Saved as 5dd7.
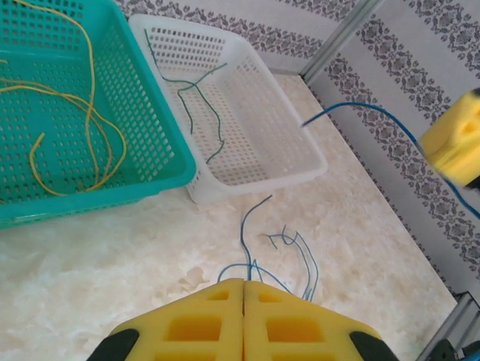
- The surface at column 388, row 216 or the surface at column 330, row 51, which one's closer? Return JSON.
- {"estimate": "surface at column 388, row 216"}
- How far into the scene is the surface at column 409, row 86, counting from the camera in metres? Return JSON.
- {"estimate_m": 0.822}
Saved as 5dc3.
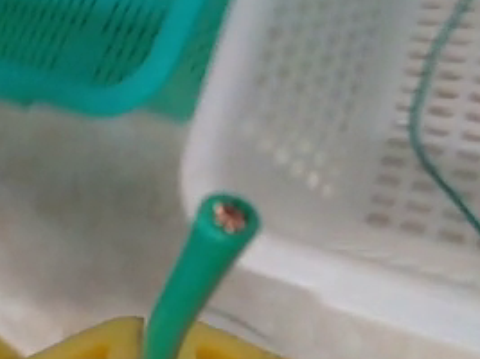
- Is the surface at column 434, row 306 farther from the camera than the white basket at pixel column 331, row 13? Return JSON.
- {"estimate": false}
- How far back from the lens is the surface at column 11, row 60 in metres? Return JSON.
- {"estimate_m": 0.447}
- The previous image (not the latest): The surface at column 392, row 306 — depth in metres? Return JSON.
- {"estimate_m": 0.622}
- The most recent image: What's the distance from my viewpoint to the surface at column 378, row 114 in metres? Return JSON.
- {"estimate_m": 0.352}
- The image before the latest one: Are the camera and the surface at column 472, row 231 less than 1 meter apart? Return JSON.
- {"estimate": true}
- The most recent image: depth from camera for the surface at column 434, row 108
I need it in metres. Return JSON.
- {"estimate_m": 0.344}
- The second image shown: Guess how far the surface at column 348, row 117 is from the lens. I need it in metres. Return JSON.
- {"estimate_m": 0.340}
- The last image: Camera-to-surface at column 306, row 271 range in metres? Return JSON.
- {"estimate_m": 0.235}
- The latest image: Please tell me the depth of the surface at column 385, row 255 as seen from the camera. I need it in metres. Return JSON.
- {"estimate_m": 0.332}
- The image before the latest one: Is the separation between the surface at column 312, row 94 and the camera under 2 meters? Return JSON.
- {"estimate": true}
